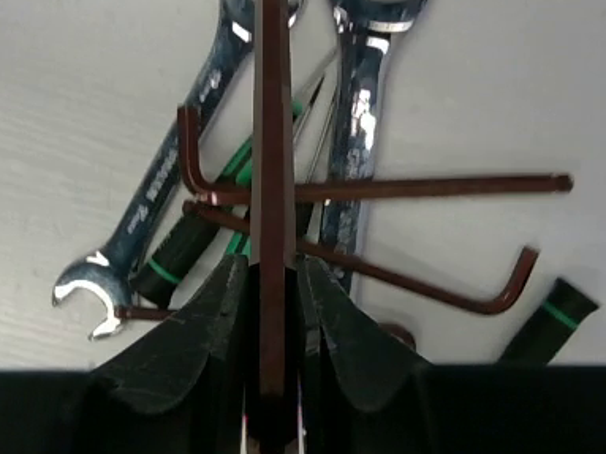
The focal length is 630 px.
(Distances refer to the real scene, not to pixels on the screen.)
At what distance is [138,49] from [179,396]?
20.0 centimetres

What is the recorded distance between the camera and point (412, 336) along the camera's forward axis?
0.268 metres

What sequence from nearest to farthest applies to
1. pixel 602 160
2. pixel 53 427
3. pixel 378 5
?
pixel 53 427 < pixel 378 5 < pixel 602 160

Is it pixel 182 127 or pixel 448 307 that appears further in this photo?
pixel 448 307

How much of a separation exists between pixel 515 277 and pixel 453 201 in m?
0.041

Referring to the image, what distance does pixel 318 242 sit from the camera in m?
0.254

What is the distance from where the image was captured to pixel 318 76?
9.67 inches

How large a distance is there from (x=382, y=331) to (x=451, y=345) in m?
0.183

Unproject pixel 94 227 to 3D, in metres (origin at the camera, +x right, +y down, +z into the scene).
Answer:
(-0.086, 0.000, 0.254)

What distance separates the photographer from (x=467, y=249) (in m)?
0.262

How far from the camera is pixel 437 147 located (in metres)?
0.253

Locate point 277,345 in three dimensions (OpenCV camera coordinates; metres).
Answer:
(-0.005, 0.024, 0.128)

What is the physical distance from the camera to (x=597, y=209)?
0.261 m

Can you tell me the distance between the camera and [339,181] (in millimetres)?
247

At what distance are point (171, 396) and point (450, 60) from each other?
0.687 feet

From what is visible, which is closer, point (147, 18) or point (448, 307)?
point (147, 18)

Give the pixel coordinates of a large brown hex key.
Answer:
(274, 90)

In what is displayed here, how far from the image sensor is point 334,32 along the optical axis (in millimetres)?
243
